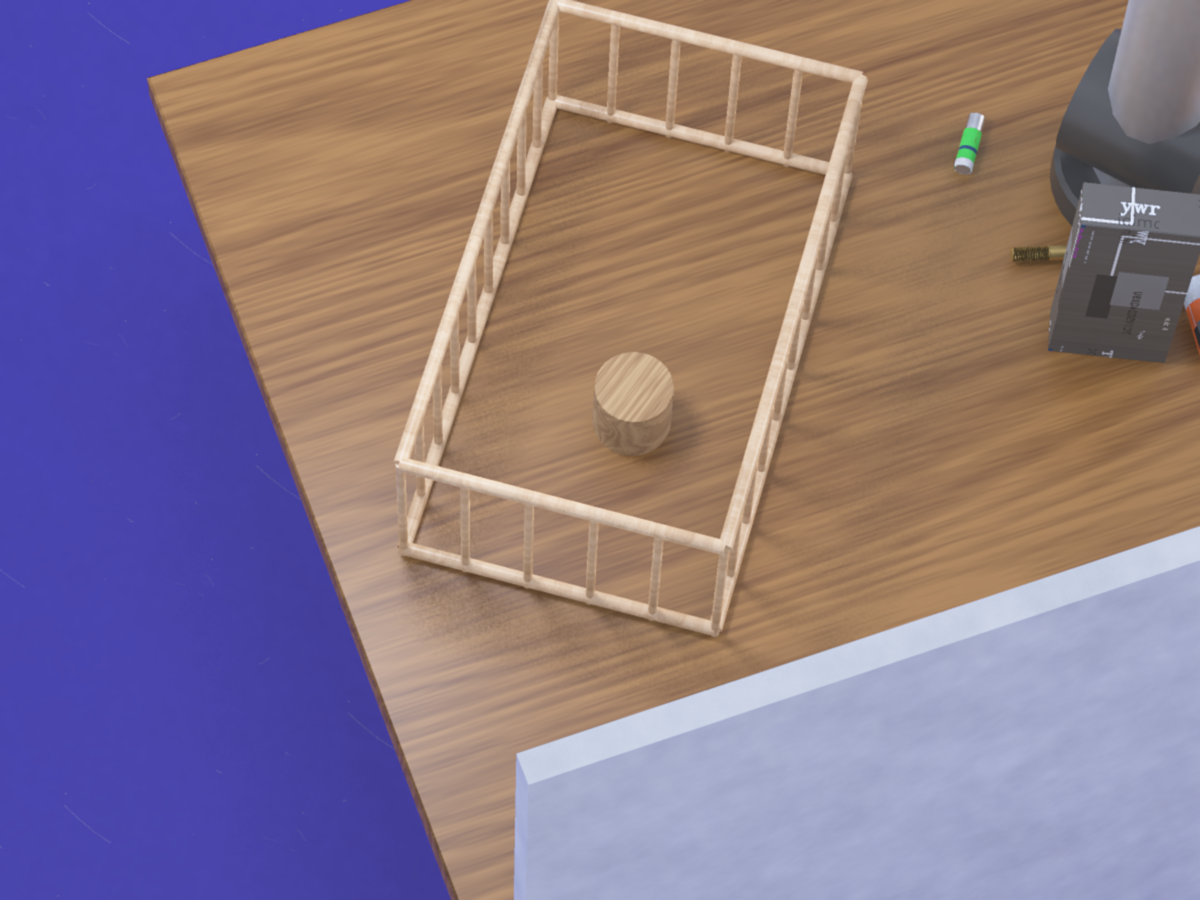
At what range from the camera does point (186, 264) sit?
385.5 centimetres

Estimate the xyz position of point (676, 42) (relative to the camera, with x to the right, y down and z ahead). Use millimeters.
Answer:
(58, -309, 2995)

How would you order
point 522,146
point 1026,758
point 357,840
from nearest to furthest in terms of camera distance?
point 1026,758 < point 522,146 < point 357,840

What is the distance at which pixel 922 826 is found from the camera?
253.1cm

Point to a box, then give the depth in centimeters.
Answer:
(1125,272), 292.1 centimeters

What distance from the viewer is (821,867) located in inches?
99.58

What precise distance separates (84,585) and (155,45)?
1.971 ft

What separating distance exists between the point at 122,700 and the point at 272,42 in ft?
2.510

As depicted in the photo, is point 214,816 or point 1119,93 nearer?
point 1119,93

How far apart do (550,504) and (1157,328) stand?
20.12 inches

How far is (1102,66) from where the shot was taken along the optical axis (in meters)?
2.989

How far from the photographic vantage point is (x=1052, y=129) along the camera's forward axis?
3.130m

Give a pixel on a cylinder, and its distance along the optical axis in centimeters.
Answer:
(633, 403), 294.6 centimeters

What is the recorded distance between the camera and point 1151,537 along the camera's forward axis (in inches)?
116.86

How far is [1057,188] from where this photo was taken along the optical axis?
121.29 inches

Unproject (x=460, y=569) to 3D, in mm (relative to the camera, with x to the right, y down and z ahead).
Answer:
(-104, 89, 2934)

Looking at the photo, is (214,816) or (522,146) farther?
(214,816)

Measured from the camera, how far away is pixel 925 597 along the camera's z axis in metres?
2.941

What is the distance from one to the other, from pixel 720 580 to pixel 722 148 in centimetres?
42.8
